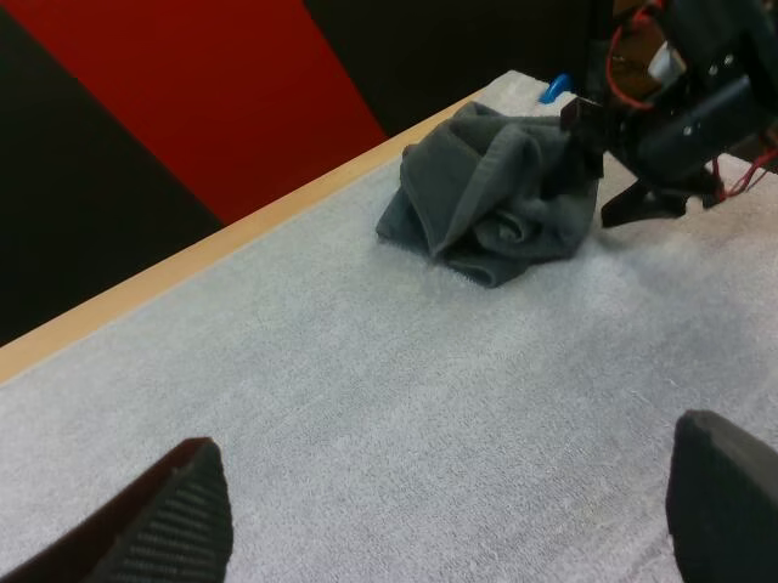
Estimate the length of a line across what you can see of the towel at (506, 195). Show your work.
True span ≈ 15.4 cm
Endpoints: (402, 158), (591, 226)
Span in the image = √((591 − 402)² + (226 − 158)²) = 201 px
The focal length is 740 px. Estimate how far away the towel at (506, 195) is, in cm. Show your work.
Depth = focal length × true span ÷ span in the image = 740 × 15.4 ÷ 201 = 56.7 cm
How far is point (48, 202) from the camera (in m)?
0.739
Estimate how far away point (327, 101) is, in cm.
91.3
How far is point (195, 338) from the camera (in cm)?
56.1
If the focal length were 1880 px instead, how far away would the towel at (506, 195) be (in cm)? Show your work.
Depth = focal length × true span ÷ span in the image = 1880 × 15.4 ÷ 201 = 144.0 cm
